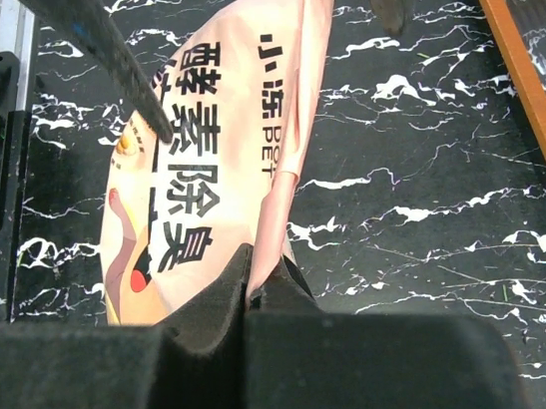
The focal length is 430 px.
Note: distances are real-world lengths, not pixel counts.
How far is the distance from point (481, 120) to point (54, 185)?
0.395m

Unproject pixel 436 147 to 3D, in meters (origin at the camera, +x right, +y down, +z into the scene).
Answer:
(0.145, -0.051, 0.381)

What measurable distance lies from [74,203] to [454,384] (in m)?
0.409

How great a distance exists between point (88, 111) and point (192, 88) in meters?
0.282

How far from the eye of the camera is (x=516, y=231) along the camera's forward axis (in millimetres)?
351

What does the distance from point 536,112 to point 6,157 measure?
1.576 feet

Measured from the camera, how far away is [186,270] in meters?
0.174

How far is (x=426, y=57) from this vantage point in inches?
16.29

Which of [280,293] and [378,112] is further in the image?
[378,112]

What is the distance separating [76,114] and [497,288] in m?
0.410

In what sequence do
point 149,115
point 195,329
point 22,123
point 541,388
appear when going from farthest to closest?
1. point 22,123
2. point 541,388
3. point 149,115
4. point 195,329

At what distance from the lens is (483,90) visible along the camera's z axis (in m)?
0.397

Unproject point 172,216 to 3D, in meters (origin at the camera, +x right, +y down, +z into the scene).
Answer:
(-0.043, 0.005, 0.185)

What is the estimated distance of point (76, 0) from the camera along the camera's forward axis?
0.332 feet

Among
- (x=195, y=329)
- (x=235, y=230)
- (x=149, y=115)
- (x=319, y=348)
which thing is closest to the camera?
(x=319, y=348)

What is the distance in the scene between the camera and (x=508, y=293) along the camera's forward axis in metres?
0.335

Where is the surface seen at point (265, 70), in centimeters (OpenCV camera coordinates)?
(-0.3, -5.4, 17.4)

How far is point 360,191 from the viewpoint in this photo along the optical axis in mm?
373

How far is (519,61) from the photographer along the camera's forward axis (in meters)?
0.380

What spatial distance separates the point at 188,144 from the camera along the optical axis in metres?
0.187

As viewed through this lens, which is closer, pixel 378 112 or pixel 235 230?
pixel 235 230

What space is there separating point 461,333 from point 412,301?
326 mm
